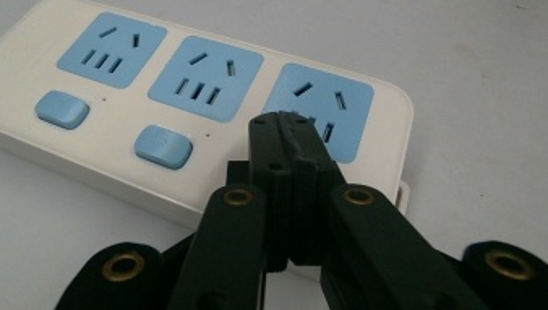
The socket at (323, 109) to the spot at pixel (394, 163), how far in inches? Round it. It's about 1 inch.
